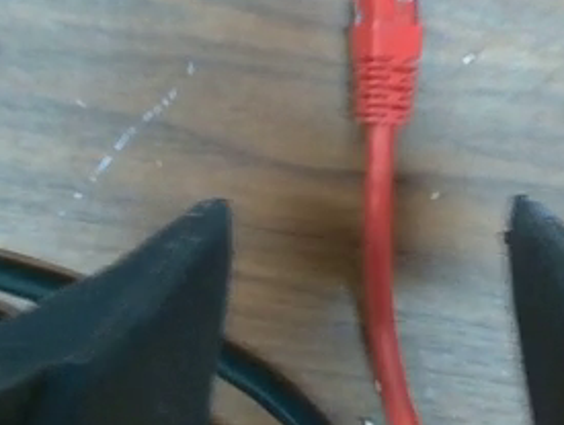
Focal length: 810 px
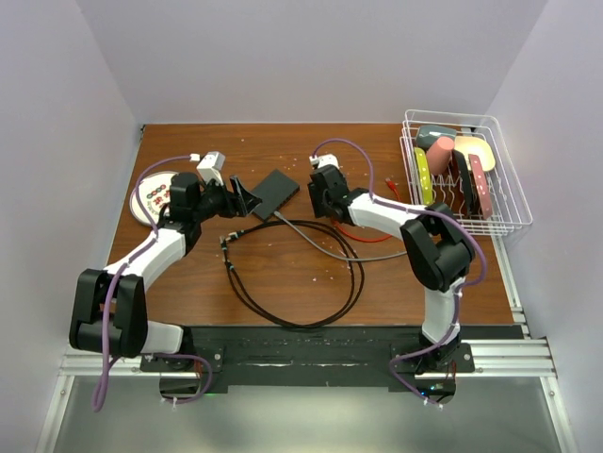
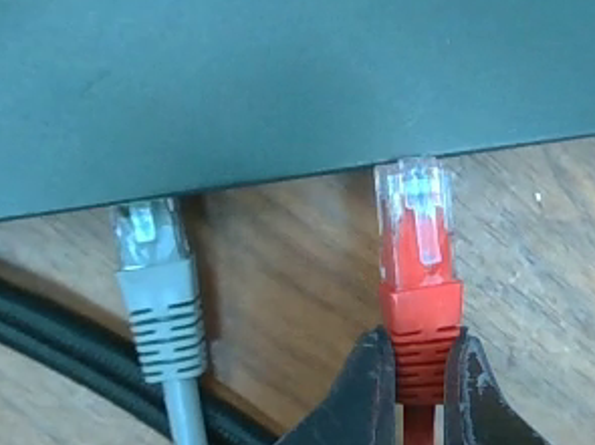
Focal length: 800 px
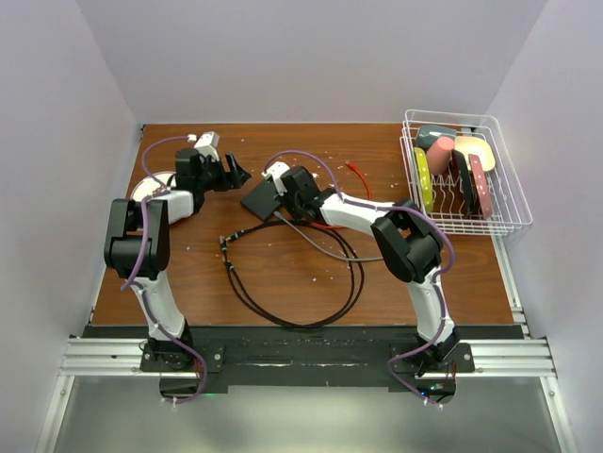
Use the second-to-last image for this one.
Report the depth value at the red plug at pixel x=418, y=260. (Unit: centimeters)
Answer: The camera is separated from the red plug at pixel x=418, y=260 by 13.2 centimeters.
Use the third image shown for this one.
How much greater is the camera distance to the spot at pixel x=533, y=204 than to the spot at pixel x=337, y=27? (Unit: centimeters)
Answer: From the viewpoint, the spot at pixel x=533, y=204 is farther than the spot at pixel x=337, y=27 by approximately 2.8 centimeters.
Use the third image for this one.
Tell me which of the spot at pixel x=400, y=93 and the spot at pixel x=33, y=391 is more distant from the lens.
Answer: Of the spot at pixel x=400, y=93 and the spot at pixel x=33, y=391, the camera is farther from the spot at pixel x=33, y=391.
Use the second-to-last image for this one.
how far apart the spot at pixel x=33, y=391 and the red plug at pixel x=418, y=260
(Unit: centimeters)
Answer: The distance from the spot at pixel x=33, y=391 to the red plug at pixel x=418, y=260 is 8.3 centimeters.
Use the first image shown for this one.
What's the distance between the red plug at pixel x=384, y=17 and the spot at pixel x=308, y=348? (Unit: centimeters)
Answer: The 3D distance between the red plug at pixel x=384, y=17 and the spot at pixel x=308, y=348 comes to 7.8 centimeters.
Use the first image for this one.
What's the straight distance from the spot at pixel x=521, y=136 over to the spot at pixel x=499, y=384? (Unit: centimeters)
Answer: The distance separating the spot at pixel x=521, y=136 and the spot at pixel x=499, y=384 is roughly 6.0 centimeters.
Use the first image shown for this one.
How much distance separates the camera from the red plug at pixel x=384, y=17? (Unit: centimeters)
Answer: Seen from the camera, the red plug at pixel x=384, y=17 lies at a depth of 16.5 centimeters.
